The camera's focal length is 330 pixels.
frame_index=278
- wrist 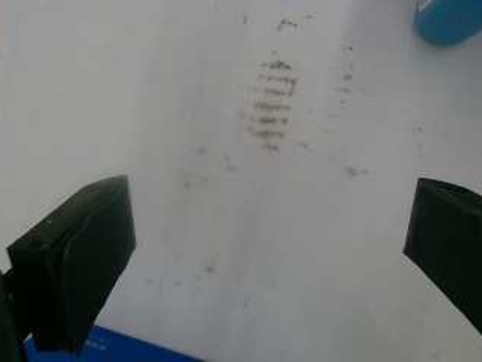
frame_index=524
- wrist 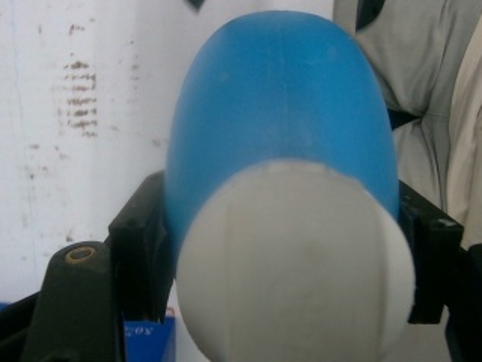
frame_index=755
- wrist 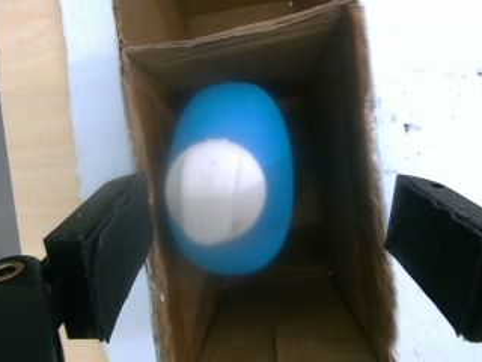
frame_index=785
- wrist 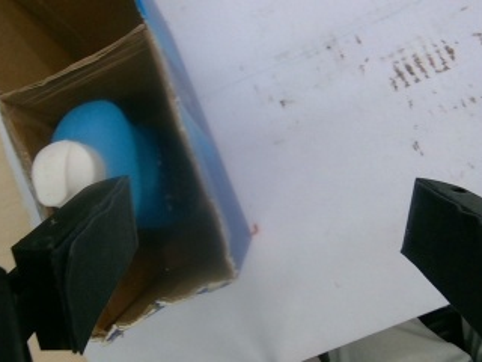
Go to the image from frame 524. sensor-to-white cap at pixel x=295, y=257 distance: 5.7 cm
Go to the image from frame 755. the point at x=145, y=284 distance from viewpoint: 30.5 cm
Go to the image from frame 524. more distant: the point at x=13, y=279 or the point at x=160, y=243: the point at x=13, y=279
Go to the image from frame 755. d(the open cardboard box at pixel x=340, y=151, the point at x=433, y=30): 19.8 cm
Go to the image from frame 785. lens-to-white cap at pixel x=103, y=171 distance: 16.9 cm
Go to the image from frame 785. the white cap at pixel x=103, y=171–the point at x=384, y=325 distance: 31.3 cm
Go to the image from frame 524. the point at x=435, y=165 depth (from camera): 45.0 cm
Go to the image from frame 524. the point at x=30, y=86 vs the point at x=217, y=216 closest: the point at x=217, y=216
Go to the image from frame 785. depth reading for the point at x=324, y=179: 33.9 cm
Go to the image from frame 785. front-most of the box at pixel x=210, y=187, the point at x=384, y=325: the box at pixel x=210, y=187
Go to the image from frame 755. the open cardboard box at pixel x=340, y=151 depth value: 17.0 cm
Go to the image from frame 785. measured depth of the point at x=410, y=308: 33.2 cm
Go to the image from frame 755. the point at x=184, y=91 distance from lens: 19.0 cm
